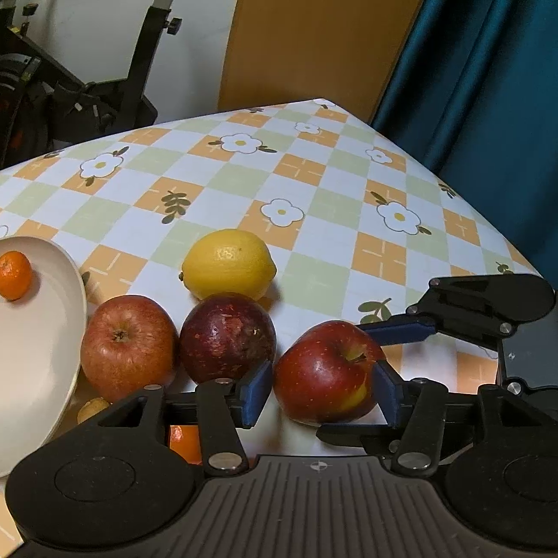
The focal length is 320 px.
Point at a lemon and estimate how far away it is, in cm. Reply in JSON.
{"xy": [229, 260], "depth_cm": 19.3}
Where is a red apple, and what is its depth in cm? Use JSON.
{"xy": [322, 376], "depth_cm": 15.5}
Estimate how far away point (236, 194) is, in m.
0.308
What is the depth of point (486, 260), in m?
0.361
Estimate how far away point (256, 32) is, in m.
0.413
